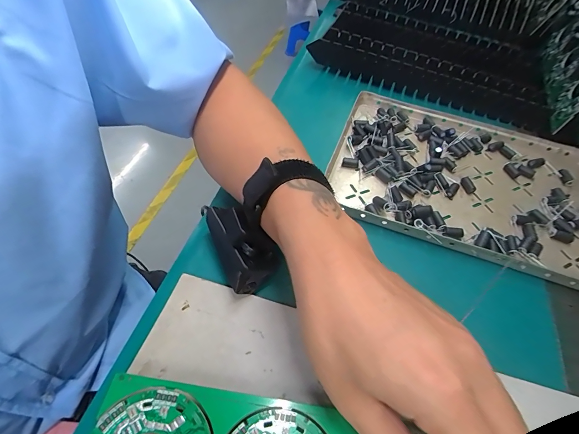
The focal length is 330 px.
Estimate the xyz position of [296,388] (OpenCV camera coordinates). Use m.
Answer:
(0.005, 0.114, 0.216)

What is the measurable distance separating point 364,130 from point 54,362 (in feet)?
1.204

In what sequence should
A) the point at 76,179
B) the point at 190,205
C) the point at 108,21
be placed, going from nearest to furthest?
1. the point at 108,21
2. the point at 76,179
3. the point at 190,205

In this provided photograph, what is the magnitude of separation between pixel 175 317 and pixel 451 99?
0.403 metres

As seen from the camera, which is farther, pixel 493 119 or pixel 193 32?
pixel 493 119

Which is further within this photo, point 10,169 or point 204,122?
point 204,122

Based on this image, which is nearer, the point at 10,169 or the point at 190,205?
the point at 10,169

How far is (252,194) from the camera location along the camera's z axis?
0.225 m

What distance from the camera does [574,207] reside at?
1.030ft

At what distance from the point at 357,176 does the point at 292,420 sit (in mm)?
221

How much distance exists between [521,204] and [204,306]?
0.312 m

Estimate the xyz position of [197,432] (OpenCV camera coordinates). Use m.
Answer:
(-0.052, 0.123, 0.188)

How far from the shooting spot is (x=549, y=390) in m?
0.221

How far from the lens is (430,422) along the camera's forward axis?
0.446 ft

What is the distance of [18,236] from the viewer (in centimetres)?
21.8

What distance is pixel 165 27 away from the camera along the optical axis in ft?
0.825

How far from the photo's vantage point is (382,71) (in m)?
0.414

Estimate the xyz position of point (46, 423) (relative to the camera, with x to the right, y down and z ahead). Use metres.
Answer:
(-0.224, 0.191, 0.309)

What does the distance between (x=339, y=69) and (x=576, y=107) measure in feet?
0.880

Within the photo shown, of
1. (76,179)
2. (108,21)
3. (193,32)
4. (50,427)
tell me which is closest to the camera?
(108,21)

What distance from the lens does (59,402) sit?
0.308m

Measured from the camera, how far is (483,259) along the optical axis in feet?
0.915

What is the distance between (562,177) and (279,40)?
1.857m
